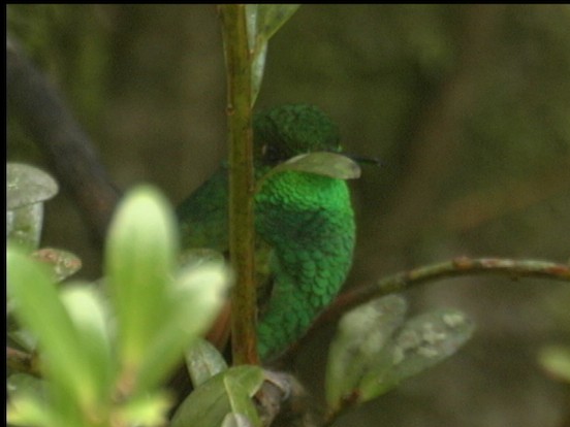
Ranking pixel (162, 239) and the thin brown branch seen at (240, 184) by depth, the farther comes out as the thin brown branch seen at (240, 184).
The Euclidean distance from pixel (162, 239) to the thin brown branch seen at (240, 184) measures 4 inches.
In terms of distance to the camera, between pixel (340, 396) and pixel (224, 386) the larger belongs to pixel (340, 396).
